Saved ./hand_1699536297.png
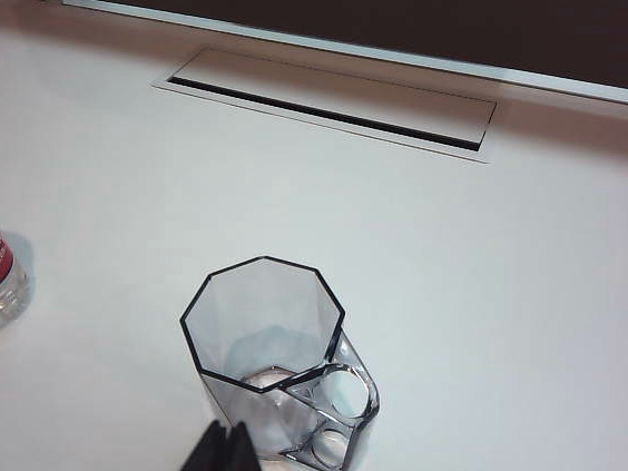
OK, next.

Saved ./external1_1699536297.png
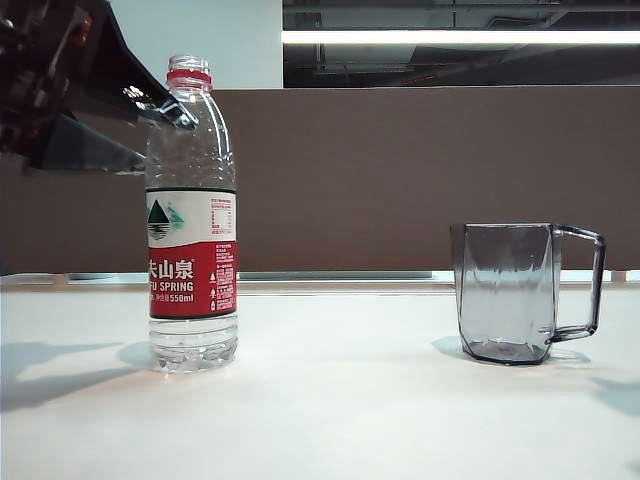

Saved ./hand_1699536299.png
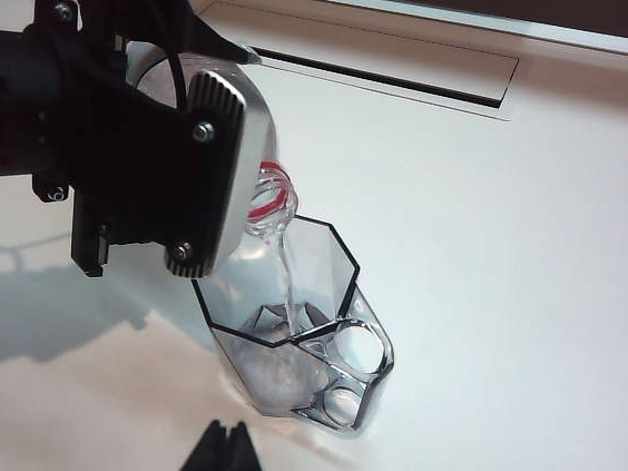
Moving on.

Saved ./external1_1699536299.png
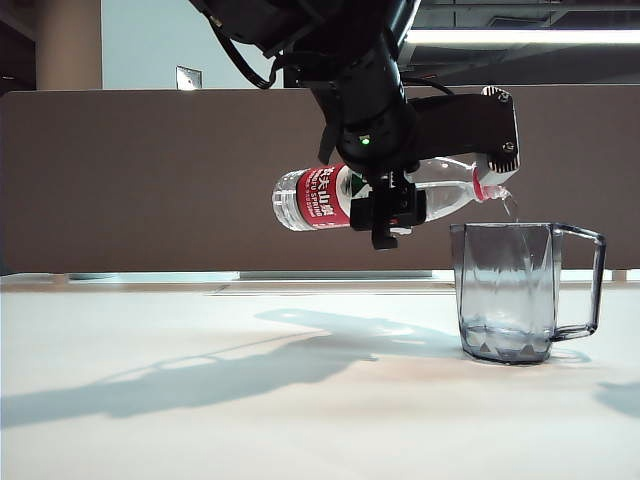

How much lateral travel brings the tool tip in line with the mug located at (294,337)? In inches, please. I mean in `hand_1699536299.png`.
Right 0.5 inches
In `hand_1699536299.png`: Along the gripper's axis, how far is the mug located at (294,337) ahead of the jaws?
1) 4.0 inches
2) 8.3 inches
1)
